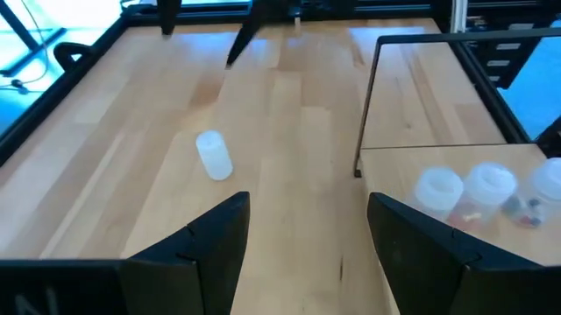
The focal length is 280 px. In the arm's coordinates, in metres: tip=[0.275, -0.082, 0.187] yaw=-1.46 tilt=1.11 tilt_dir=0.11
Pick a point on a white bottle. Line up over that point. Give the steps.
White bottle: pixel (211, 144)
Spot straight below the gripper: below the image
Error right in the image ≈ -0.096 m
Error up in the image ≈ 0.180 m
Image right, in the arm's axes = (cos(yaw), sin(yaw)) = (cos(-1.46), sin(-1.46)) = (0.111, -0.994)
Image up, in the arm's axes = (-sin(yaw), cos(yaw)) = (0.994, 0.111)
Move = error right · image right + error up · image up = -0.096 · (0.111, -0.994) + 0.180 · (0.994, 0.111) = (0.168, 0.115) m
Goal = tip + move = (0.275, -0.082) + (0.168, 0.115) = (0.443, 0.033) m
Distance to move = √(0.168² + 0.115²) = 0.204 m
Lined up before moving (within 0.02 m)? 0.204 ≥ 0.02, so no
